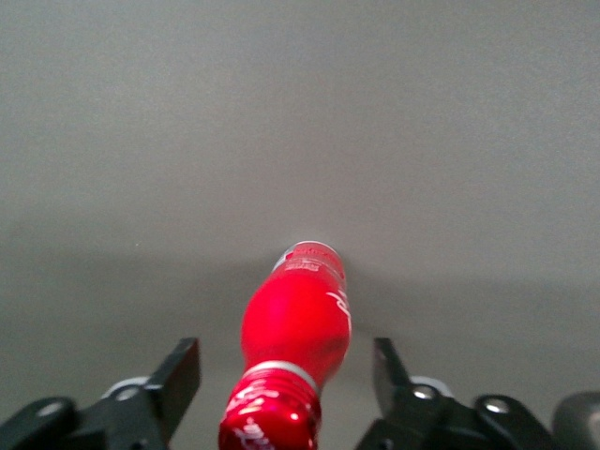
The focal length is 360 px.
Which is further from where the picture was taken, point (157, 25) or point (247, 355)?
point (157, 25)

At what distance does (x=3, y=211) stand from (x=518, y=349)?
420 mm

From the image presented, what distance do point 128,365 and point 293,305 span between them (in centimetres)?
21.9

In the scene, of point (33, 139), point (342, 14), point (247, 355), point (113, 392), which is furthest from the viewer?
point (33, 139)

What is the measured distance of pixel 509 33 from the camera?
0.826 ft

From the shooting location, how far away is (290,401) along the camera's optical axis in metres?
0.098

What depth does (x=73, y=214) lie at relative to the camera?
28.3 cm

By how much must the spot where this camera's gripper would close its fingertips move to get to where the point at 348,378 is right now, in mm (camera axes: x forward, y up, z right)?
(130, -68, 44)

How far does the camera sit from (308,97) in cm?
26.4

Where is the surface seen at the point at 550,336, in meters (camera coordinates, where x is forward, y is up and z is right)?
(0.273, -0.085, 0.188)

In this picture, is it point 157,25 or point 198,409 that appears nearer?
point 157,25

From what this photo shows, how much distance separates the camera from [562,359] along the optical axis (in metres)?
0.275

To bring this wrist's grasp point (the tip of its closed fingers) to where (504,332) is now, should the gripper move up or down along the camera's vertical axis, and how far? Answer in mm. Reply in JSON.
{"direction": "down", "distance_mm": 29}

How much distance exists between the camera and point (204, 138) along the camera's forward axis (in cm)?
27.1

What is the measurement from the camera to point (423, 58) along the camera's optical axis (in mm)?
257

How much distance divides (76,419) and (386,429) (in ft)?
0.285

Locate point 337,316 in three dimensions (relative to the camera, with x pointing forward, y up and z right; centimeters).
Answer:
(15.1, -3.8, 1.4)

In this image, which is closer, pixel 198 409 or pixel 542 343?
pixel 542 343

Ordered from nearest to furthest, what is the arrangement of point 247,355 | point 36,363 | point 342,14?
point 247,355
point 342,14
point 36,363

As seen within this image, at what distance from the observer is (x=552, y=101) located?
25.5cm

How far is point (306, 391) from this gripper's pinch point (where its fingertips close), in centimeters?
5.1

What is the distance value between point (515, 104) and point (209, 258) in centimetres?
25.3

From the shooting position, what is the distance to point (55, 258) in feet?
0.944

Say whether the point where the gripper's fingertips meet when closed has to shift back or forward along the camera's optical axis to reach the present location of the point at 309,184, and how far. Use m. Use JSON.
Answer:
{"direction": "forward", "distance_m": 0.116}

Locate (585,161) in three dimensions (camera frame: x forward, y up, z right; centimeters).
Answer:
(25.9, 4.6, 20.3)

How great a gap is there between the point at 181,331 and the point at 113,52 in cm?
22.0

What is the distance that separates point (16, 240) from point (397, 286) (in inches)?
11.99
